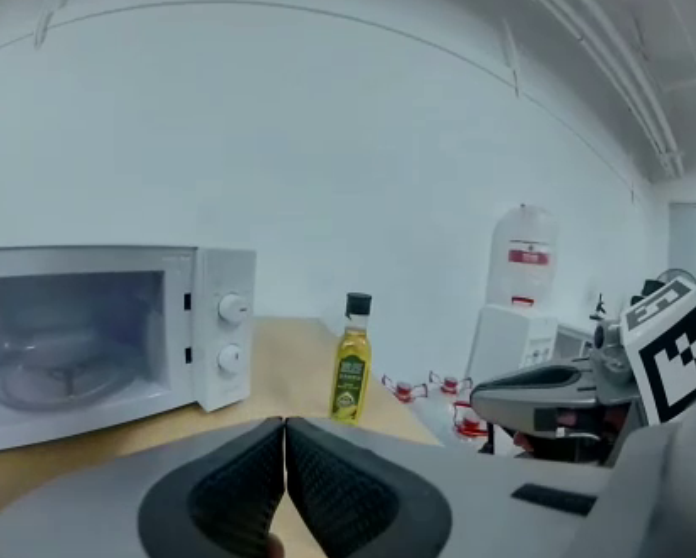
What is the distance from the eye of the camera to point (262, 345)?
619 millimetres

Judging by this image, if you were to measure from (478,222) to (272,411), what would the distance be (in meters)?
1.292

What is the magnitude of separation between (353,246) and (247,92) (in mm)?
735

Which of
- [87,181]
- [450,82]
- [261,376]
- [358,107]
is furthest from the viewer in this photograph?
[450,82]

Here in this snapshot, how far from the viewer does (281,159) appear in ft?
2.909

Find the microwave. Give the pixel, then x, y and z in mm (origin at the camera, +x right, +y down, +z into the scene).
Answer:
[76,345], at (-485, 121, 288)

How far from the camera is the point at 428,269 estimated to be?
1175 mm

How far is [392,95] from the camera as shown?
40.65 inches

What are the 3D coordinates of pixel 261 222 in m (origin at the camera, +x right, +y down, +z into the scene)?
(-0.310, -0.213, 0.884)

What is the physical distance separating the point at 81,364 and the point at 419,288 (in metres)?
1.181

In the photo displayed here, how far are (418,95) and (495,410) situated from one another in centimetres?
132.0

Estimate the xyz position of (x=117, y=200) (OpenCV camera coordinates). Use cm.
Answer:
(-81.4, -31.1, 66.6)

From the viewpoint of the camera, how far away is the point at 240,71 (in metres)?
0.786

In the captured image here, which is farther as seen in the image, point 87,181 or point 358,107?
point 358,107

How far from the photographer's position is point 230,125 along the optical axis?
2.628 feet

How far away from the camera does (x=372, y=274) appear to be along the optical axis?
1073 mm

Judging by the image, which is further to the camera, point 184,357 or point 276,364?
point 276,364

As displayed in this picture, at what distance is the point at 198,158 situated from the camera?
77.1cm
